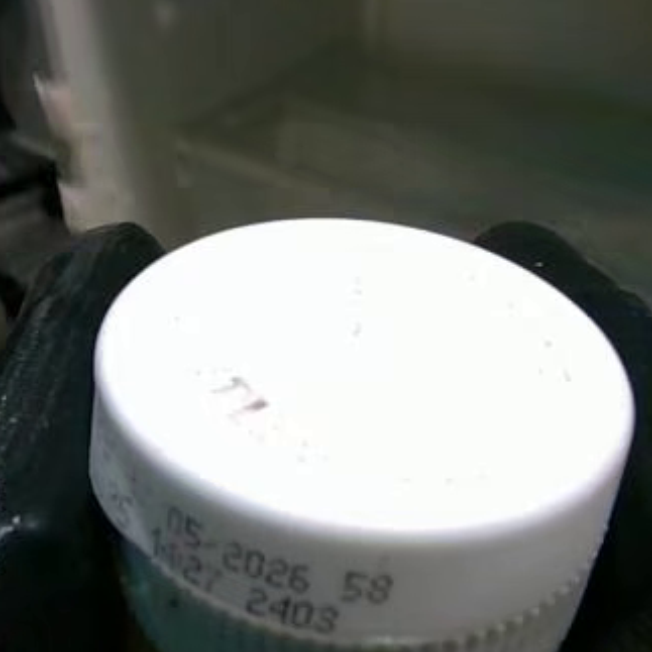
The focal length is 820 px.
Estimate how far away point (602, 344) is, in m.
0.062
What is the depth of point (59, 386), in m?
0.063
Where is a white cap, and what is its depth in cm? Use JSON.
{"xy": [366, 430], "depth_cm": 5.5}
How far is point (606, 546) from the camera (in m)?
0.061
